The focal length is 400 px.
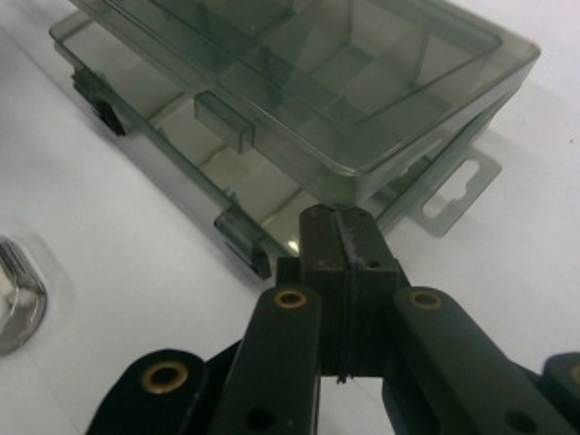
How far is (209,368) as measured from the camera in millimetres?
60

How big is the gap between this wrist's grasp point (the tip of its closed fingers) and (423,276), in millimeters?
79

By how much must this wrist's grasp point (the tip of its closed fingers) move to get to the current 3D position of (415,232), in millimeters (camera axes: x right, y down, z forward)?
(48, 1, 69)

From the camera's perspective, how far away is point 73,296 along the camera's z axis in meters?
0.185

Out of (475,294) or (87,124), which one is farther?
(87,124)

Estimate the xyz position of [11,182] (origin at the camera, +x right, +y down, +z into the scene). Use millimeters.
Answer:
(-153, -19, 217)

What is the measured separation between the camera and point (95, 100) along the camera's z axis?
19.5 centimetres

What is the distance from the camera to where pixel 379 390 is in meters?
0.155

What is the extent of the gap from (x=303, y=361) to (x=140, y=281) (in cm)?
14.7

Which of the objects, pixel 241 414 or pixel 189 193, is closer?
pixel 241 414

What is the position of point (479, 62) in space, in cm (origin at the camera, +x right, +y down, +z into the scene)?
(8.2, -6.7, 16.9)

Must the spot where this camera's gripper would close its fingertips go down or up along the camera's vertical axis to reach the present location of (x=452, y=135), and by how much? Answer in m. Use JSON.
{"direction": "up", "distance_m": 0.038}

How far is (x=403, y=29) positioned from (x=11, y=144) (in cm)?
22.6

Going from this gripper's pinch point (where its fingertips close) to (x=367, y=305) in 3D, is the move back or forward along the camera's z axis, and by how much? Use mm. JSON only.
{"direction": "back", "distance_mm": 36}

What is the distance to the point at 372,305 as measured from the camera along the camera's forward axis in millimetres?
77

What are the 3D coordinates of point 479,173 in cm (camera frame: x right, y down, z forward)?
(7.4, -1.7, 15.2)

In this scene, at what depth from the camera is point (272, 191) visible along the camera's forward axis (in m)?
0.171

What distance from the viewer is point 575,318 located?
0.159 meters

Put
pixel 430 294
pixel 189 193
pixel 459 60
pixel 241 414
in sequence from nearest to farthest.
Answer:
pixel 241 414 → pixel 430 294 → pixel 459 60 → pixel 189 193

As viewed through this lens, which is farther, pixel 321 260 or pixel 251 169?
pixel 251 169

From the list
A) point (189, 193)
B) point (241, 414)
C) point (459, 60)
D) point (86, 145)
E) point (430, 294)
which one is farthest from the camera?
point (86, 145)

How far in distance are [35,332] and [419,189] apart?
0.179m

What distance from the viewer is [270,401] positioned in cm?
5.0

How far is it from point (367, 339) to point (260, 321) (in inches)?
0.96

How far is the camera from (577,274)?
0.166m

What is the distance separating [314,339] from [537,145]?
0.188 m

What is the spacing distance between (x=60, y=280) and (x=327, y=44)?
0.183 metres
